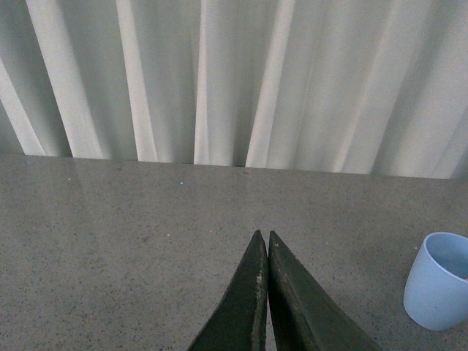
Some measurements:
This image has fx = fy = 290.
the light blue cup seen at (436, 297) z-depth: 320mm
